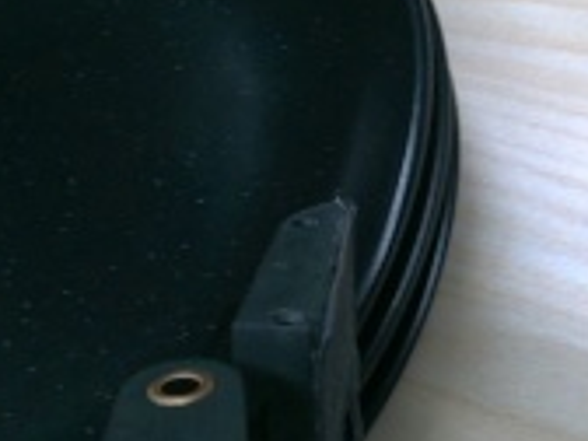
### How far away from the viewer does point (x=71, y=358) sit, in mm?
About 187 mm

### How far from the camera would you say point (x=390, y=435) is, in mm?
About 156 mm

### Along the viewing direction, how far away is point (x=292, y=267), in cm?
About 8.4 cm

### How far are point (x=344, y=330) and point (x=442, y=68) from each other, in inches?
About 3.0 in

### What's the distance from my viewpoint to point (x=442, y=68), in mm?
About 142 mm

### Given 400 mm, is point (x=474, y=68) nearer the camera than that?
Yes

